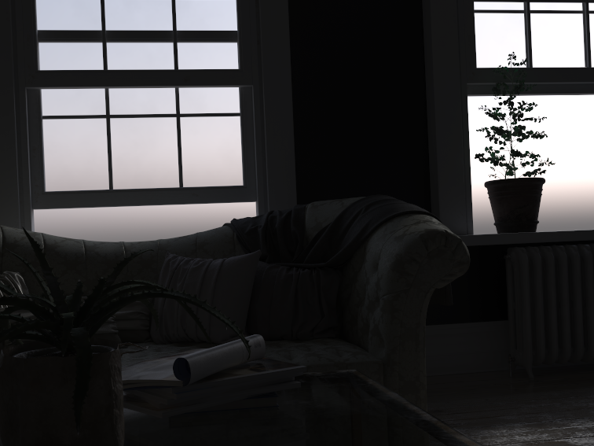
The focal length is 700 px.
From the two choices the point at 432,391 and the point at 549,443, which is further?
the point at 432,391

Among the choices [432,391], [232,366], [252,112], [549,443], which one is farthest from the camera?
[252,112]

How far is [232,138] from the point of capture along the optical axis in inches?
173

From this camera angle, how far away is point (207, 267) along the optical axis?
338 cm

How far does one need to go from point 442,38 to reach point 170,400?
12.4ft

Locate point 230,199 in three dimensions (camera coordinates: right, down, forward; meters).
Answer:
(-0.42, -0.15, 4.35)

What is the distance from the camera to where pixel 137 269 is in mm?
3614

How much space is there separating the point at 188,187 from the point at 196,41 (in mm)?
903

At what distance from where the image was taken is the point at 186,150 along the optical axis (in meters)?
4.33

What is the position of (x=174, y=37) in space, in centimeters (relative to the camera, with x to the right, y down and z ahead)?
(-76, -114, 428)

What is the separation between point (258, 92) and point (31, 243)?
3.42 meters

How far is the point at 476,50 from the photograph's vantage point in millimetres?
4689

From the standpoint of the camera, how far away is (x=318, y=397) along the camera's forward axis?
1544 millimetres

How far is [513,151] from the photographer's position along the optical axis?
4.36 metres

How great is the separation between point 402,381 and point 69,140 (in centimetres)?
253

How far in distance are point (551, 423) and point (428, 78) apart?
232 centimetres

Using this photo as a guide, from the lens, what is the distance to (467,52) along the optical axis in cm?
465

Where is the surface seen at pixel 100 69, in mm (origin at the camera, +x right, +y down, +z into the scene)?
(-1192, -927, 4189)

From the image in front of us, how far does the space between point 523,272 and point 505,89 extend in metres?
1.25

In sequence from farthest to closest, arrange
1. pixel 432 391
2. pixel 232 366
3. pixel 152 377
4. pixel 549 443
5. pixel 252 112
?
pixel 252 112
pixel 432 391
pixel 549 443
pixel 232 366
pixel 152 377

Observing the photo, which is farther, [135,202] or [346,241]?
[135,202]

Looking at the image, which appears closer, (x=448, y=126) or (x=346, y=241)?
(x=346, y=241)

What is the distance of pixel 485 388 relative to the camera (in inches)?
164
